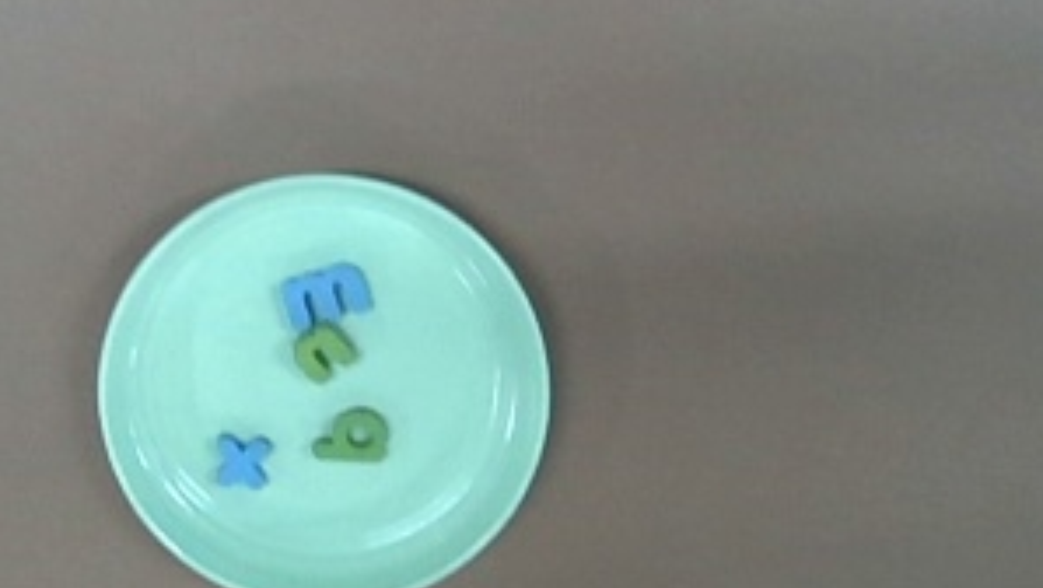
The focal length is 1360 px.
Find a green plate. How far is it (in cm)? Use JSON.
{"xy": [351, 512], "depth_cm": 63.1}
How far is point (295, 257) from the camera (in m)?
0.614
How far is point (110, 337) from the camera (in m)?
0.598
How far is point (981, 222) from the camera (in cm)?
61.5
